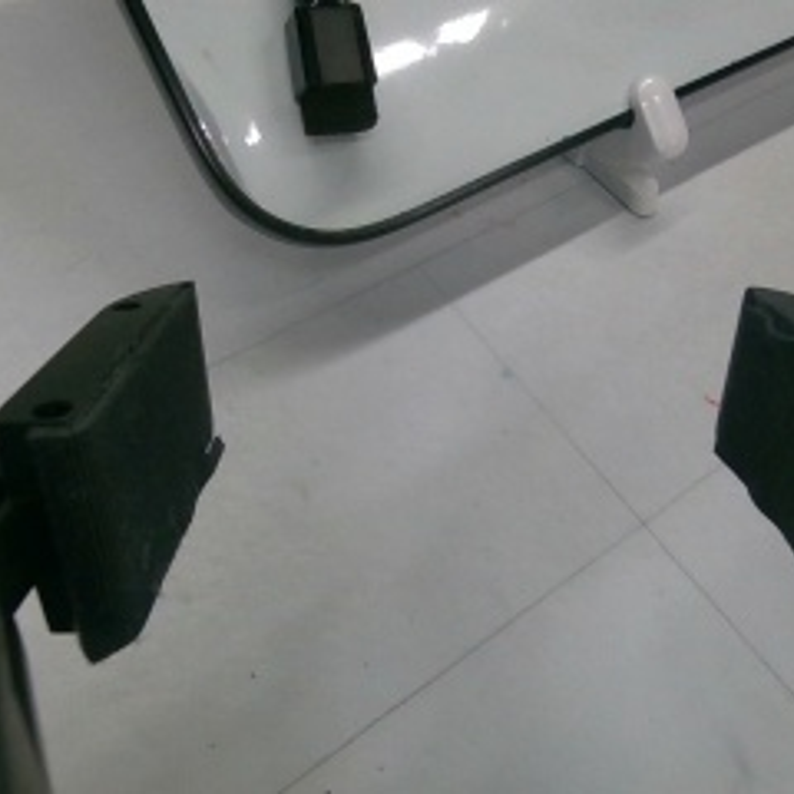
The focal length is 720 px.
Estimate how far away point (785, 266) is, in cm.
20.7
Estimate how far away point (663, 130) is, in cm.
18.9
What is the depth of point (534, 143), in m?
0.179
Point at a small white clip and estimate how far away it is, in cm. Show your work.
Position in the image: (620, 157)
Edges: (609, 188), (679, 107)
Size in pixels = √((679 - 609)² + (188 - 107)²) = 107 px
True size ≈ 2.9 cm
Distance = focal length × true size / size in pixels = 720 × 2.9 / 107 = 19.5 cm
